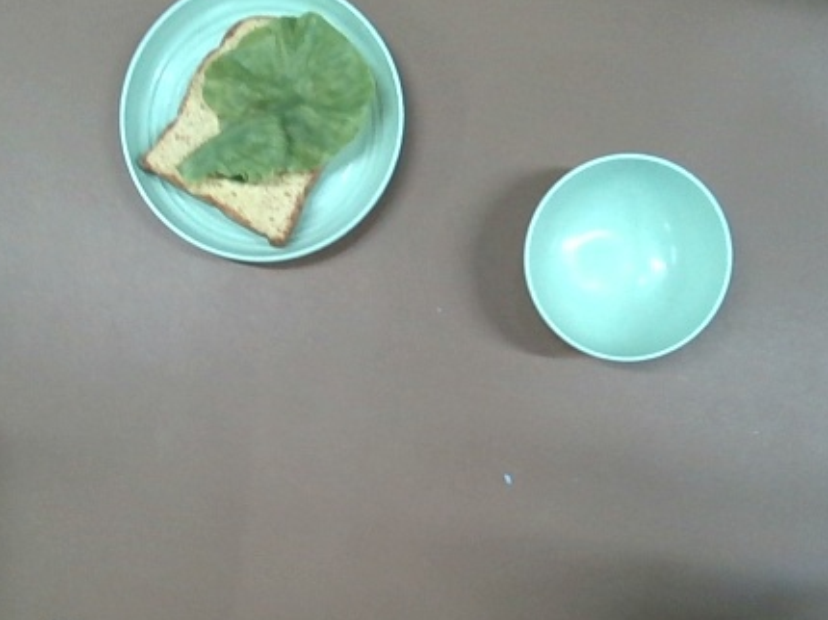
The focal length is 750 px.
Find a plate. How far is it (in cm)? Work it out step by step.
Pixel: (189, 29)
Endpoints: (120, 117), (403, 117)
Apparent span = 403 - 120 = 283 px
Physical span: about 19.9 cm
Distance = focal length * physical span / apparent span = 750 * 19.9 / 283 = 52.7 cm
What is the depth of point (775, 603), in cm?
54.7
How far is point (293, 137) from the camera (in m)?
0.510
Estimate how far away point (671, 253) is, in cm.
51.6
